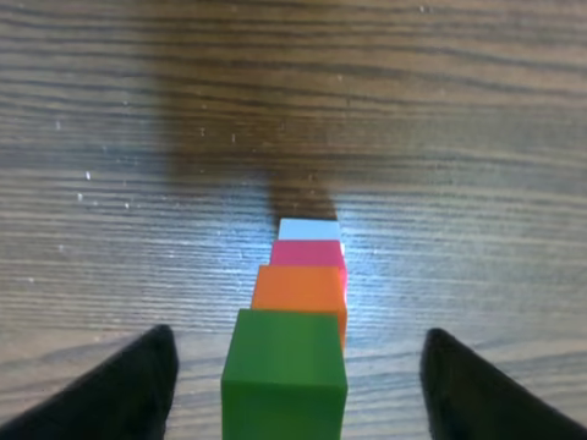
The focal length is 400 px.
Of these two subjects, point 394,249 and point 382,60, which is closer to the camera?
point 382,60

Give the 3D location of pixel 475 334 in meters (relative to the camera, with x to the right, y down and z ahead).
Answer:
(0.092, 0.058, 0.200)

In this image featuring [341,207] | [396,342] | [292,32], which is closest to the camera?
[292,32]

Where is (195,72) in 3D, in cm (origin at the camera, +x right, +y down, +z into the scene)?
(-3.9, -5.9, 16.2)

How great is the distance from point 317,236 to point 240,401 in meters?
0.107

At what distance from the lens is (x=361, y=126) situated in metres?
0.167

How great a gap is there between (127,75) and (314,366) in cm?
13.9

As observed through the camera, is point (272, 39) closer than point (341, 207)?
Yes

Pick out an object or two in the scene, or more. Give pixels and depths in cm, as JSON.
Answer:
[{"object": "pale cube", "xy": [308, 229], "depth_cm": 17.4}, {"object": "orange cube", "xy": [299, 292], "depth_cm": 11.4}, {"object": "wooden table", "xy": [91, 121], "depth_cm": 16.8}, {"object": "green cube", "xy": [284, 366], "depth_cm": 8.3}, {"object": "pink cube", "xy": [306, 254], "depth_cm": 13.9}]

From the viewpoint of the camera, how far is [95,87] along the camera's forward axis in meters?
0.164

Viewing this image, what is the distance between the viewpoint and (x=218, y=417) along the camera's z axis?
2.52 inches

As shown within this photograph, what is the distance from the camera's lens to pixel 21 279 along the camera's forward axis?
7.57 inches

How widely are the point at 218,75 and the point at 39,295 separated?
5.42 inches

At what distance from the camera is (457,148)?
17.0cm

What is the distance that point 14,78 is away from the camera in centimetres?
16.3

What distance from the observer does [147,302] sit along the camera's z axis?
0.196 m

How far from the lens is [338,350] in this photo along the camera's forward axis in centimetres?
8.7

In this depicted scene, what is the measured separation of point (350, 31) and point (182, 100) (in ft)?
0.238
